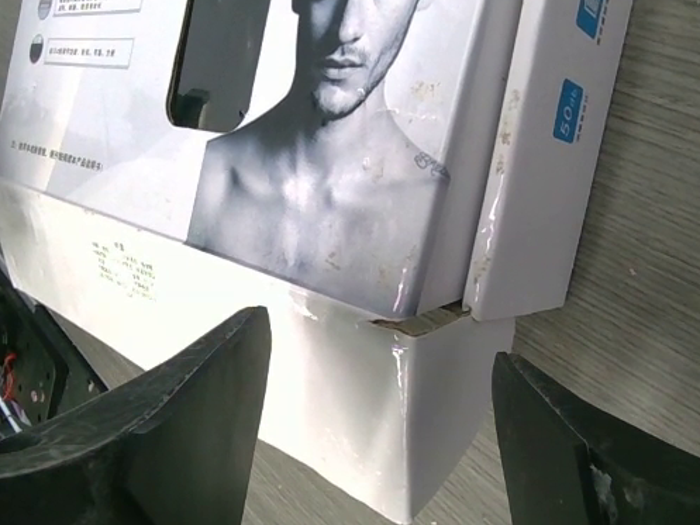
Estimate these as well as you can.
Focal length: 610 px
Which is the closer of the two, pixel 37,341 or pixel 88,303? pixel 88,303
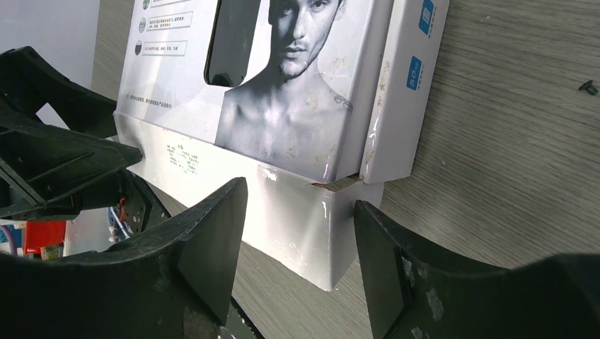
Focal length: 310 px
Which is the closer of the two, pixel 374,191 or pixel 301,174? pixel 301,174
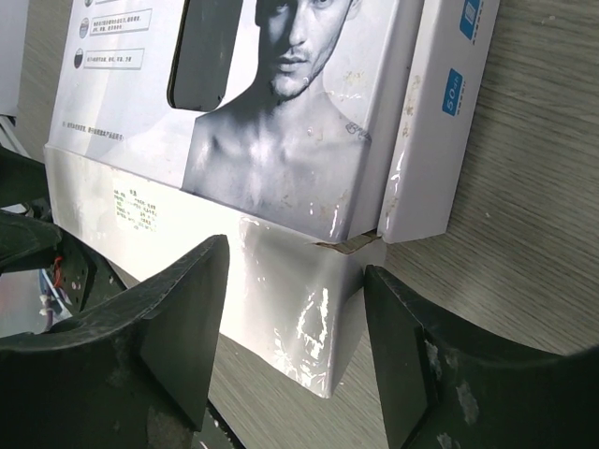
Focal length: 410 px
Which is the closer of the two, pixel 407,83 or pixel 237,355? pixel 407,83
